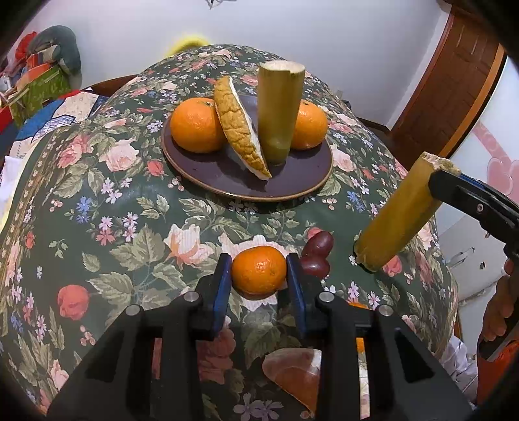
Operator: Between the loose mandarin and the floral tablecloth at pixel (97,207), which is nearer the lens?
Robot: loose mandarin
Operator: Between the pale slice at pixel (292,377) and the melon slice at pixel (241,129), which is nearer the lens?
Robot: pale slice
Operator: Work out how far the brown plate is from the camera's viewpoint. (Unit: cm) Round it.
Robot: 16
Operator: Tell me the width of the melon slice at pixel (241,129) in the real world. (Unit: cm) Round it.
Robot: 2
